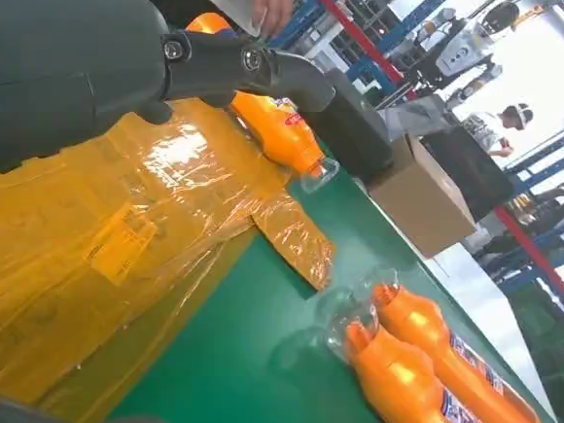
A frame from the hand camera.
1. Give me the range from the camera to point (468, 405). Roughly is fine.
approximately 54 centimeters
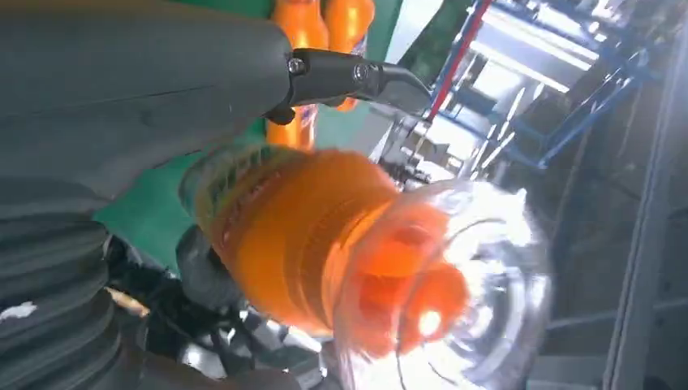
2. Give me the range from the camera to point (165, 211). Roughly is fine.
approximately 44 centimeters
